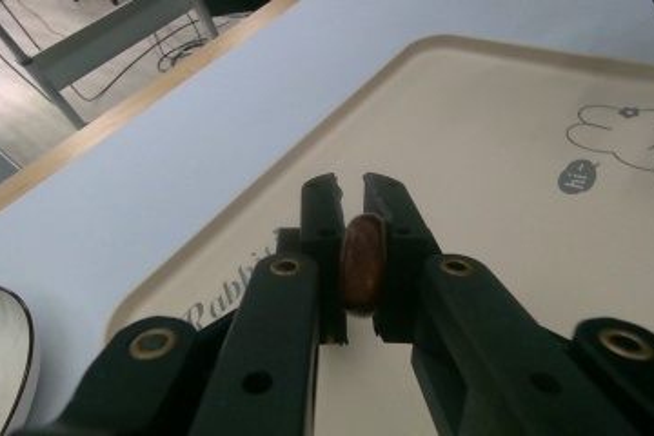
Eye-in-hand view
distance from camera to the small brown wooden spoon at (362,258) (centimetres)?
8.5 centimetres or so.
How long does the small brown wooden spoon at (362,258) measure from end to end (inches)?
It measures roughly 0.9 inches.
